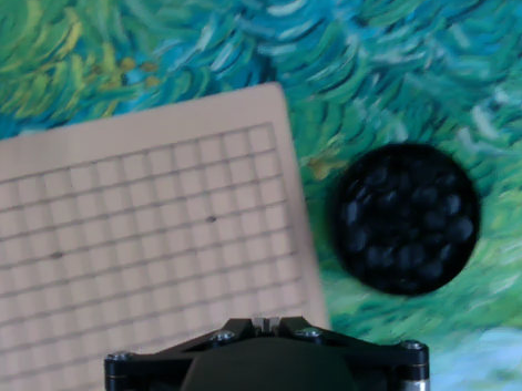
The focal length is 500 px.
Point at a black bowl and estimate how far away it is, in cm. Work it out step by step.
Location: (405, 215)
Endpoints: (405, 144), (405, 294)
Size in pixels = 294 - 144 = 150 px
Real size ≈ 12.7 cm
Depth = focal length * real size / size in pixels = 500 * 12.7 / 150 = 42.3 cm
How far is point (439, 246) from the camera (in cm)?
43.2
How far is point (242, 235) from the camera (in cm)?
45.5
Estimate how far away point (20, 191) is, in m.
0.44
